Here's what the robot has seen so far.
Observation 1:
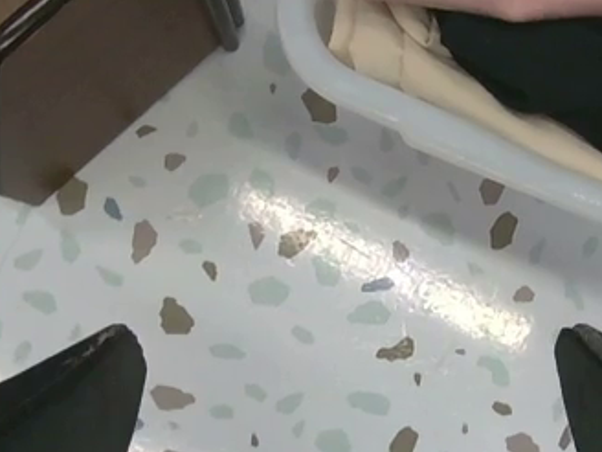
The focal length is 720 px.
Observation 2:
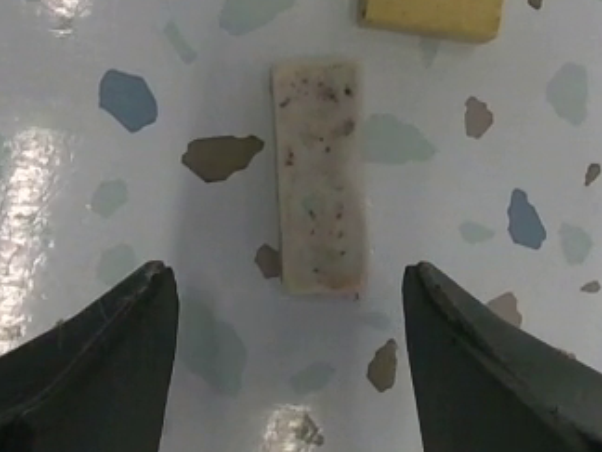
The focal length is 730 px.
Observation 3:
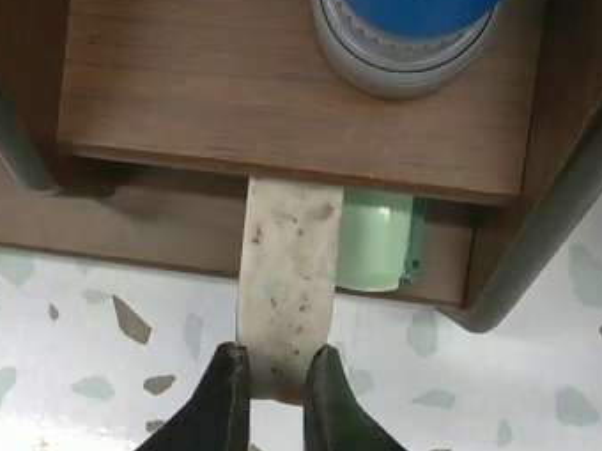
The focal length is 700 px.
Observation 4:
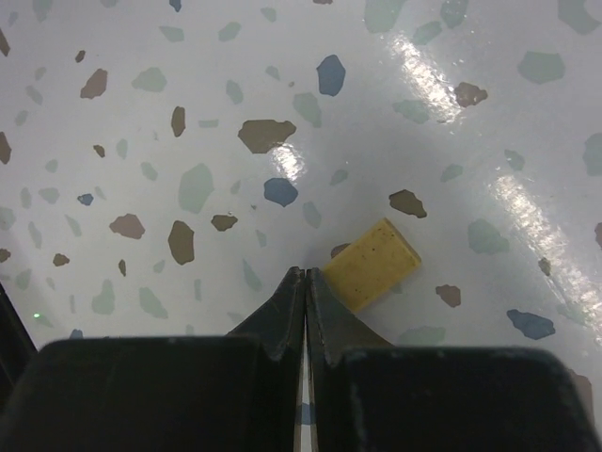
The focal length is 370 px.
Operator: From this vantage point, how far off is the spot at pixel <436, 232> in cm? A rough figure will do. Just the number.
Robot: 14
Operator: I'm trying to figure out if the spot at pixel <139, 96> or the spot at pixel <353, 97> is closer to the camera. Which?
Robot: spot at pixel <353, 97>
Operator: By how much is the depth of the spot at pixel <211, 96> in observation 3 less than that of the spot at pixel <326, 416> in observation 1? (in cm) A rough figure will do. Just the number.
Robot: 21
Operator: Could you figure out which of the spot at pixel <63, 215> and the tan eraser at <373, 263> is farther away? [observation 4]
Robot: spot at pixel <63, 215>
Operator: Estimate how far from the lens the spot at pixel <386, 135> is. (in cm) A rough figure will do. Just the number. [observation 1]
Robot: 37
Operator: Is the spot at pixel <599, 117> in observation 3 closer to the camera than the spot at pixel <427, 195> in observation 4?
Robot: Yes
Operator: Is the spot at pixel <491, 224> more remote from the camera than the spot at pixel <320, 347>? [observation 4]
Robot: Yes
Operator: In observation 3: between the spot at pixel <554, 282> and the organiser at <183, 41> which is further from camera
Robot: spot at pixel <554, 282>
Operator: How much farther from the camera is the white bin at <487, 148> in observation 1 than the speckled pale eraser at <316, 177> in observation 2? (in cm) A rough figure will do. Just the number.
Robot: 9
